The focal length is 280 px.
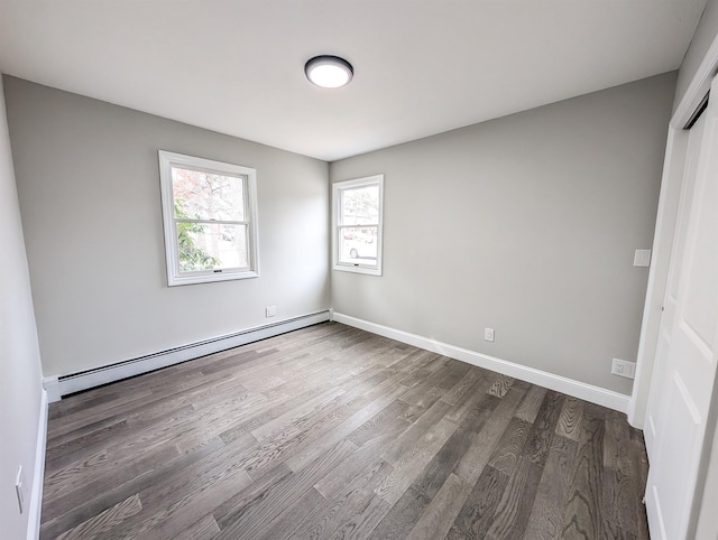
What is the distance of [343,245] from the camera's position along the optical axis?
432 centimetres

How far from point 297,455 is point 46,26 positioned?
9.30 ft

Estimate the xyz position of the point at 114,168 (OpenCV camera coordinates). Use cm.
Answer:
(-215, -90, 247)

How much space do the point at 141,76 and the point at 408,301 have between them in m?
3.18

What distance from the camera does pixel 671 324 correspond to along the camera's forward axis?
164 centimetres

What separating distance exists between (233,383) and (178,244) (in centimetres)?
154

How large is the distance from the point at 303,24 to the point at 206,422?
2.63m

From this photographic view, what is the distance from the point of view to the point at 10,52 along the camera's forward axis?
1740 mm

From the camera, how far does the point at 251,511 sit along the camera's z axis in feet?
4.59

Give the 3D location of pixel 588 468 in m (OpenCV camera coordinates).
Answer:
(1.35, 1.17, 1.64)

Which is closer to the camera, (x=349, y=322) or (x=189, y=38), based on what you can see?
(x=189, y=38)

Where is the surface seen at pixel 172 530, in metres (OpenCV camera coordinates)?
(-0.87, 1.21, 1.30)

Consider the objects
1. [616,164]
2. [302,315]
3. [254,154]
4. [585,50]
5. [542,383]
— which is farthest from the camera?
[302,315]

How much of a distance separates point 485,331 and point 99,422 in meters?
3.33

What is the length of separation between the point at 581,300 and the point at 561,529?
1639 mm

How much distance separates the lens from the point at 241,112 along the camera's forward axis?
8.39 feet

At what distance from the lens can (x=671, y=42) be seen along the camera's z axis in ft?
5.27

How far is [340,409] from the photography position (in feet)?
7.25

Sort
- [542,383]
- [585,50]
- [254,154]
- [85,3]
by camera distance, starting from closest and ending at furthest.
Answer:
[85,3]
[585,50]
[542,383]
[254,154]

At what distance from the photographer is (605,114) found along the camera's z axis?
212cm

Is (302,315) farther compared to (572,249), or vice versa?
(302,315)

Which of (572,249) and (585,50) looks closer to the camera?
(585,50)

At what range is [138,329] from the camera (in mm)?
2695
